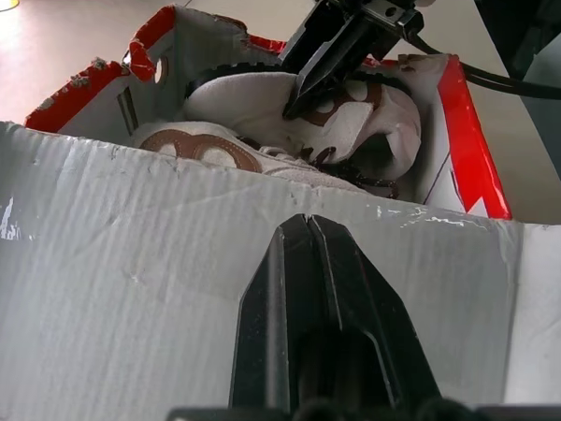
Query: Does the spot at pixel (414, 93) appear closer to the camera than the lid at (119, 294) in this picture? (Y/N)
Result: N
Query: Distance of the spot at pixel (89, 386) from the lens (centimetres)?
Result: 9.6 cm
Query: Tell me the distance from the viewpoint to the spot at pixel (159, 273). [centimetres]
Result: 10.4 cm
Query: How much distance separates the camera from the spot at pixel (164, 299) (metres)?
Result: 0.102 m
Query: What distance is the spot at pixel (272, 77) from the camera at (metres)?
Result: 0.188 m
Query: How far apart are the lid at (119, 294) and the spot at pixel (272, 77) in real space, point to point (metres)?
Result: 0.132 m
